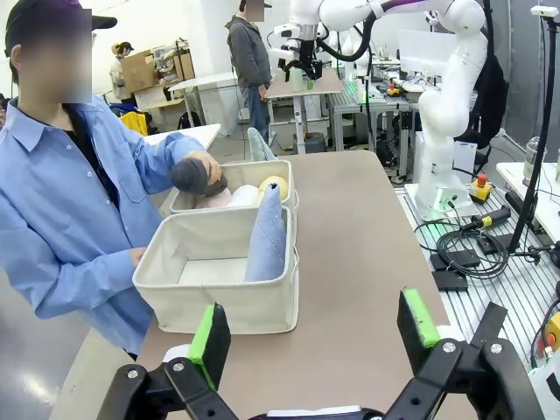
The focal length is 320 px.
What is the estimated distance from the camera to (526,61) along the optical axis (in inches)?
100.95

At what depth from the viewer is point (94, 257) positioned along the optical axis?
57.8 centimetres

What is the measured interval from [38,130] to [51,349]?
1.79 meters

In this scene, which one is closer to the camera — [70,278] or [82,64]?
[82,64]

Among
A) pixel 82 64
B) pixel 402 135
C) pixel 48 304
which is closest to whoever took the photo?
pixel 82 64

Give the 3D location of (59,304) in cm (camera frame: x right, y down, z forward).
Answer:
(-42.8, 17.7, 49.8)

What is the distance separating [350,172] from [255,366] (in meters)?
0.71

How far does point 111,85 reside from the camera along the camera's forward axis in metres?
4.00

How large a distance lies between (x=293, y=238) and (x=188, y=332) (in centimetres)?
28.4

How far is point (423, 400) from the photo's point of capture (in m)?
0.07

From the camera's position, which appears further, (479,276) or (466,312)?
(479,276)

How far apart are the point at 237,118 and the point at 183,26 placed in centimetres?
148.9

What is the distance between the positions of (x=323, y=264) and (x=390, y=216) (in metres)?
0.25

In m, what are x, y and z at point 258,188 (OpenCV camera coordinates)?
(-0.058, -0.071, 0.879)

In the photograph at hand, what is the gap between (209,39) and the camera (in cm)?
336.7

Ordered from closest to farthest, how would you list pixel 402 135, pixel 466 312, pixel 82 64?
pixel 82 64, pixel 466 312, pixel 402 135

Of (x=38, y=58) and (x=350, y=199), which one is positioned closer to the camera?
(x=38, y=58)

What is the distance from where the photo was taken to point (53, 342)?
5.164 feet

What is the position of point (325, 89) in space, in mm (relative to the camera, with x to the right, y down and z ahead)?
(346, -922, 2215)

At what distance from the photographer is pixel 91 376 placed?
4.505ft

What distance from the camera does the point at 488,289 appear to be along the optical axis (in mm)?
711

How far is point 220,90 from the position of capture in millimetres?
3769

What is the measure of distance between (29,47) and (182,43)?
158.27 inches
